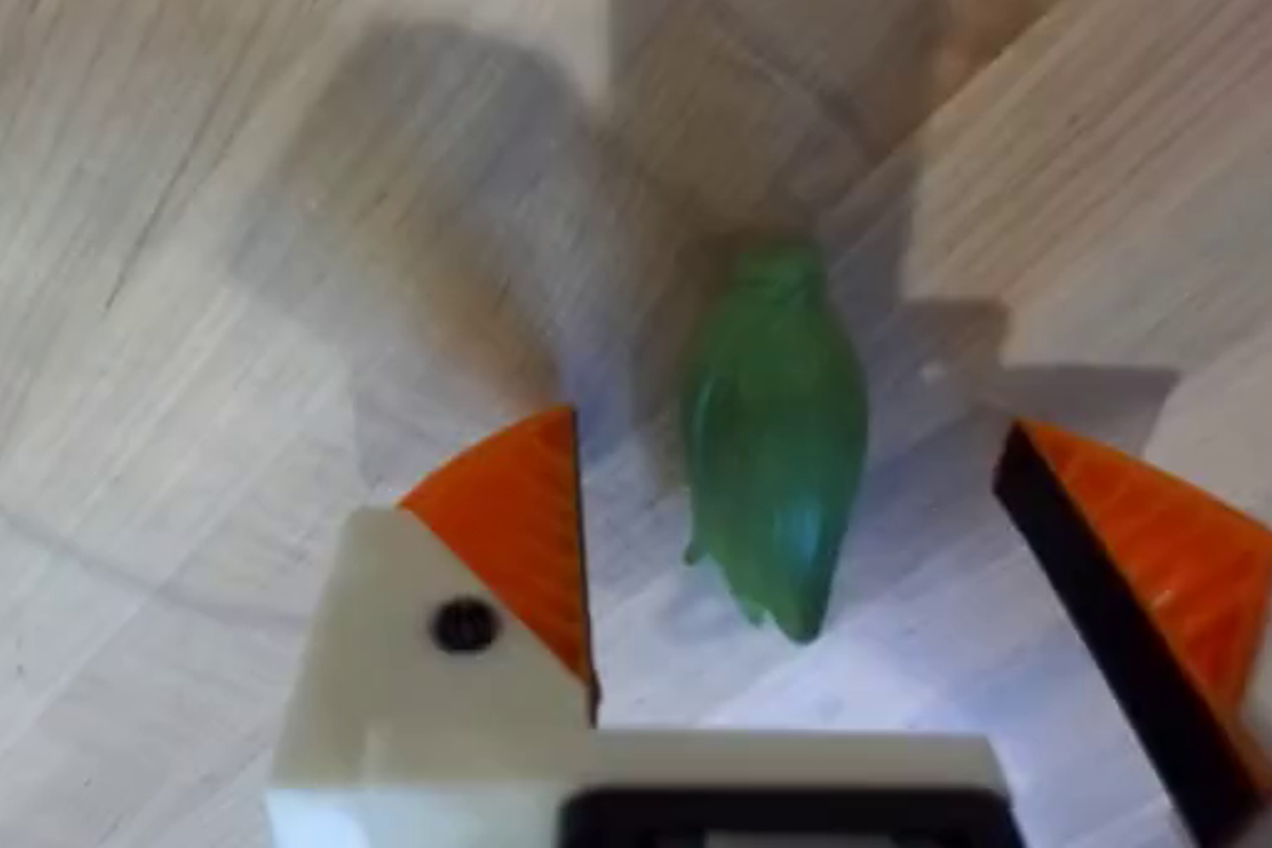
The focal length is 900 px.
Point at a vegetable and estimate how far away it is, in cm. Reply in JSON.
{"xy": [774, 440], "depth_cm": 18.0}
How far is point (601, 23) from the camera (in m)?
0.157
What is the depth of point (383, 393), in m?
0.194
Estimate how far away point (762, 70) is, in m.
0.162
